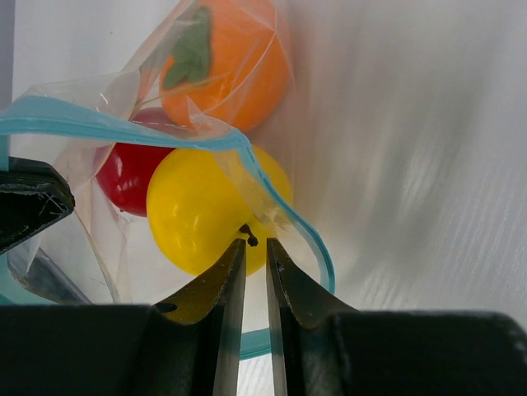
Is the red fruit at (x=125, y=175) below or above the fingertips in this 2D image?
In the 2D image, the red fruit at (x=125, y=175) is above the fingertips.
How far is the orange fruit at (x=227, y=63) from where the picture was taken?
The orange fruit at (x=227, y=63) is at a depth of 15.8 cm.
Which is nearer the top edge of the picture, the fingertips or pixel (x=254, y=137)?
Pixel (x=254, y=137) is nearer the top of the picture than the fingertips.
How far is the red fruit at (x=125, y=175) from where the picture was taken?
The red fruit at (x=125, y=175) is at a depth of 19.3 cm.
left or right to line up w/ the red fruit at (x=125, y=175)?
From the hand's current position, the red fruit at (x=125, y=175) is to the left.
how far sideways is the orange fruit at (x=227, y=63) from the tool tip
The side-to-side move that centers the gripper on the orange fruit at (x=227, y=63) is 1.4 cm left.
